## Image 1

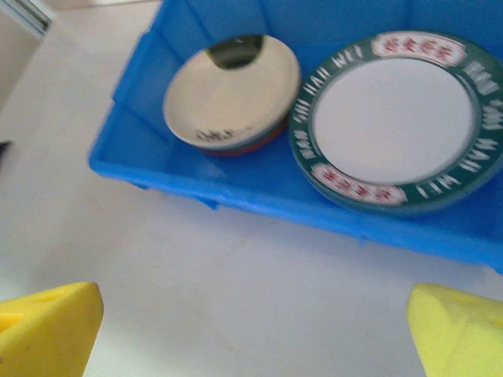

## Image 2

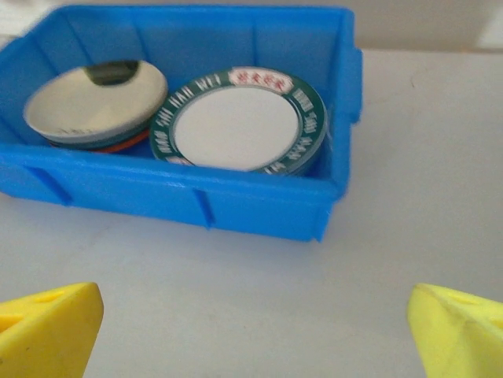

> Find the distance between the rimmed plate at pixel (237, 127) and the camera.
approx. 33.3 centimeters
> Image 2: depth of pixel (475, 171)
approx. 30.4 centimeters
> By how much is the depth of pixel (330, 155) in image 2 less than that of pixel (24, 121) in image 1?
30.9 centimeters
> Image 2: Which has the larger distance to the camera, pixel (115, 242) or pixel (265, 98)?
pixel (265, 98)
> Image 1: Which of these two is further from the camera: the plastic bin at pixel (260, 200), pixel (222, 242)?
pixel (222, 242)
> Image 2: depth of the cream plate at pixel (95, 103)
approx. 37.0 centimeters
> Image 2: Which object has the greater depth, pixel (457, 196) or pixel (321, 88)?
pixel (321, 88)
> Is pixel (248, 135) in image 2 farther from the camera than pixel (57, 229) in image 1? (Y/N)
N
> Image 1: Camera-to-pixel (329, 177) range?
approx. 27.1 centimeters
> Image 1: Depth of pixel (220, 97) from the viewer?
approx. 35.5 centimeters
